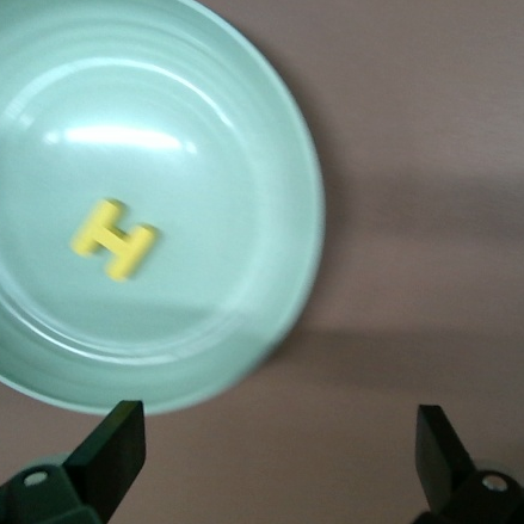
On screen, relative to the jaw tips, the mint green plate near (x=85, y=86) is higher.
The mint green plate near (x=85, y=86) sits 0.176 m from the gripper's fingertips.
